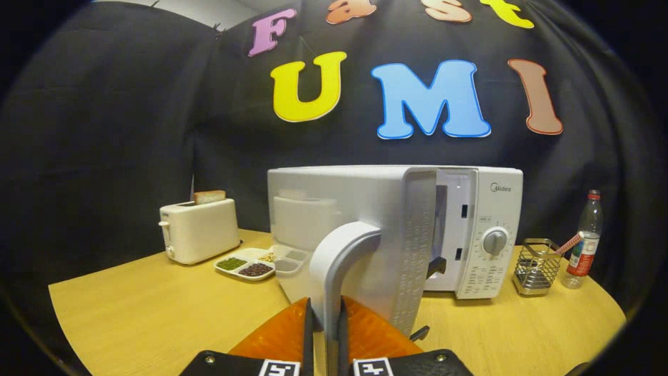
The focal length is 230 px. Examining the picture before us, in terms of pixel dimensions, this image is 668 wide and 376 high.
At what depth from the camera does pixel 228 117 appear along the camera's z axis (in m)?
0.857

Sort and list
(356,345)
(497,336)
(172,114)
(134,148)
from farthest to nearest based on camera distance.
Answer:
(172,114), (134,148), (497,336), (356,345)

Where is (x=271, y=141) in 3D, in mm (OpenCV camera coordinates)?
(-221, -195, 802)

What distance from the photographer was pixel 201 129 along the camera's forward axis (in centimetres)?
89.2

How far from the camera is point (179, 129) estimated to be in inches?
32.56

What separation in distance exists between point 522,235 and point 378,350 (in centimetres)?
71.4

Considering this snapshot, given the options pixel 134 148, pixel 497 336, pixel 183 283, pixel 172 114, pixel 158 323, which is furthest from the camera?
pixel 172 114

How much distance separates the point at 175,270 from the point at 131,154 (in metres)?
0.585

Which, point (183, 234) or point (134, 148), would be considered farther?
point (134, 148)

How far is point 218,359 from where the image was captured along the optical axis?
0.055m

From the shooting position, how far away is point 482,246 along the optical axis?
27.6 cm

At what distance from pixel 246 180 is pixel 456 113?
75.9 cm

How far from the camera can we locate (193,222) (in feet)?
1.578

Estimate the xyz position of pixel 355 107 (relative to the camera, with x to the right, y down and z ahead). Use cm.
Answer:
(6.6, -28.9, 69.0)

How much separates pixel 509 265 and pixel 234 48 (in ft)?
4.584

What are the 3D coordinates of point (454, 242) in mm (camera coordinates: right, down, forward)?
(186, 91, 318)

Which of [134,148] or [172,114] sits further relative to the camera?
[172,114]

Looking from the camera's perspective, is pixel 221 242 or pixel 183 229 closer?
pixel 183 229

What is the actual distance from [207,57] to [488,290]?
1426mm

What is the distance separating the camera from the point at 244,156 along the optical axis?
843 mm

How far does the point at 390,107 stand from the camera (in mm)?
644

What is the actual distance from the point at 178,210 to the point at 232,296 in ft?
0.865

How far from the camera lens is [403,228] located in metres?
0.121
